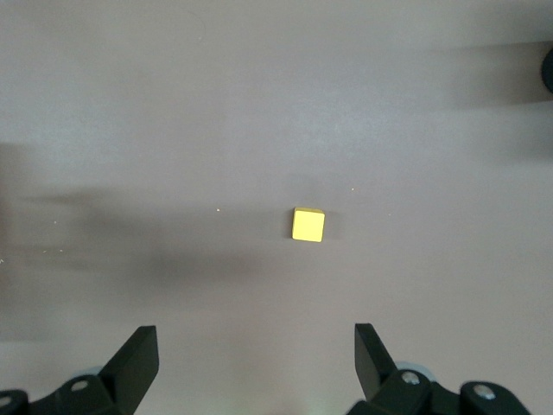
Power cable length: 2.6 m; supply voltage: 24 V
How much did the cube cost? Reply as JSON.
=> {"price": null, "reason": "can't tell from the photo"}
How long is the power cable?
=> 2.6 m
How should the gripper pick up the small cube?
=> Close gently on two opposite sides.
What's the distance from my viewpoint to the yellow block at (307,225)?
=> Somewhere near 569 mm.
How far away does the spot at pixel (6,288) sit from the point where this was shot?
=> About 655 mm.
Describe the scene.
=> A small yellow block sits near the middle of a smooth, plain grey surface with soft shadows. Two black gripper fingers reach in from the bottom corners. Part of a dark, rounded object shows at the upper right edge.
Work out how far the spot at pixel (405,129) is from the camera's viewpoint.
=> The spot at pixel (405,129) sits about 583 mm away.
